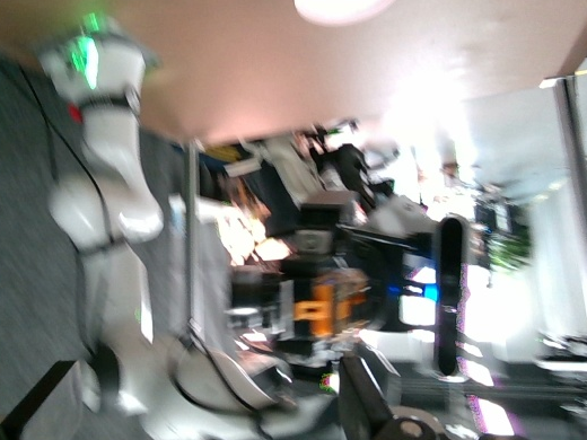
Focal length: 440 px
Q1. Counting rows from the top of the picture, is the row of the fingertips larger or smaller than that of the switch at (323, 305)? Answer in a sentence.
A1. The row number is larger for the fingertips.

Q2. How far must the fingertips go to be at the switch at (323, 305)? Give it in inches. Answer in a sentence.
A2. The switch at (323, 305) lies roughly 5.7 inches from the fingertips.

